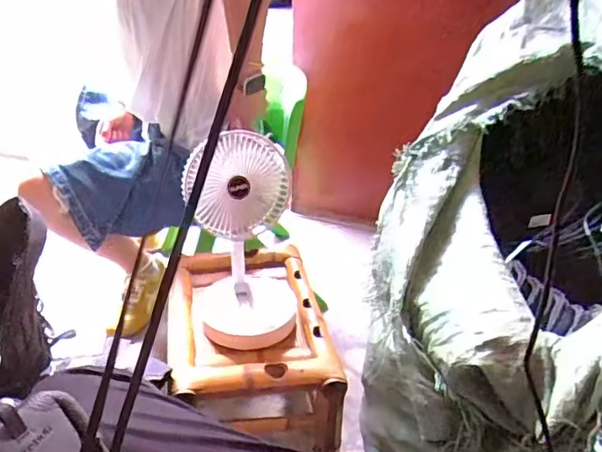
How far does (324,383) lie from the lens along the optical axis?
76.7 cm

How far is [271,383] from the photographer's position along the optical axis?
2.489 feet

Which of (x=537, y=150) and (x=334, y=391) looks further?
(x=537, y=150)

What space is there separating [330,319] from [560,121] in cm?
66.5

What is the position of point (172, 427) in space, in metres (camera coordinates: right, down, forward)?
(-0.104, 0.164, 0.398)

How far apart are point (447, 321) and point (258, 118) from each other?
79.9 centimetres

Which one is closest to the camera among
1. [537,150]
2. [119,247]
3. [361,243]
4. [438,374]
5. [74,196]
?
[438,374]

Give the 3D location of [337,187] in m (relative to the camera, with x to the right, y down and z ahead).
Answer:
(0.131, -0.144, 2.089)

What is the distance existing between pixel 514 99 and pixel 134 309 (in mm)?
895

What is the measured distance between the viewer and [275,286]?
3.178 feet

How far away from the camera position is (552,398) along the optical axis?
578 mm

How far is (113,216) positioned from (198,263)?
19.4 centimetres

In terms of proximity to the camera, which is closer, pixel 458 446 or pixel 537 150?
pixel 458 446

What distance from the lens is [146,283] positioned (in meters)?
1.253

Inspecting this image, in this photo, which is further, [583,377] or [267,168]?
[267,168]

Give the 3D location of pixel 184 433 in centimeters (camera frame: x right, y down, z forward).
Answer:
(-9.4, 16.8, 39.6)

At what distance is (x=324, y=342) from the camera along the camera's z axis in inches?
32.68

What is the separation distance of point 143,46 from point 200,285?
50.9cm

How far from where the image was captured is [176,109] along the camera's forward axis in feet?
3.711

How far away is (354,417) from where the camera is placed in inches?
39.75

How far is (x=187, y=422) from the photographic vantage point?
16.06 inches

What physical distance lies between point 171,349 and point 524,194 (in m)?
0.660

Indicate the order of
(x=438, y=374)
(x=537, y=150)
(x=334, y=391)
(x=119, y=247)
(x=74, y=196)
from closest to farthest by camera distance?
(x=438, y=374) < (x=334, y=391) < (x=537, y=150) < (x=74, y=196) < (x=119, y=247)
